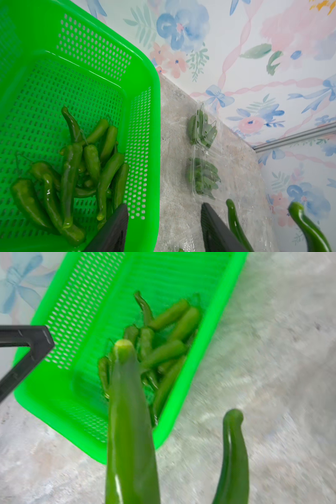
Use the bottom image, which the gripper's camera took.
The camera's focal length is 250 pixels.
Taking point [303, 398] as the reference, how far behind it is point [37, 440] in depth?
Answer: Close to 100 mm.
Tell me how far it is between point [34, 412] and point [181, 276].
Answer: I get 294 mm.
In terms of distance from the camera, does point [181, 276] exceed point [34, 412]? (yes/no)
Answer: yes
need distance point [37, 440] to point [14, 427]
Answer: Just about 66 mm.
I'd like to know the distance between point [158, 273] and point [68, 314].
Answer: Straight line: 164 mm.
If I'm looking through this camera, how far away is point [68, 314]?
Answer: It's 396 mm away.
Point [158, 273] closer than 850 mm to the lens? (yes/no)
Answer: yes
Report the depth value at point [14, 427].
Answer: It's 439 mm away.
